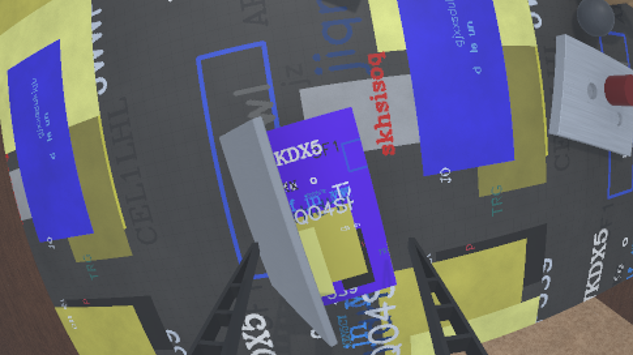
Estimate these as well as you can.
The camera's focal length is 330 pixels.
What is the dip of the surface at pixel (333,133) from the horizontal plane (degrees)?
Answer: 0
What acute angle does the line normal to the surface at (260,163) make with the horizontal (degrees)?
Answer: 26
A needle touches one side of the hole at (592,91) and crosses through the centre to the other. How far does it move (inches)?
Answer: 0.6
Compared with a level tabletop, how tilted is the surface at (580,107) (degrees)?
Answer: 0
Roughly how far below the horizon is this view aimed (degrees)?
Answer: 80
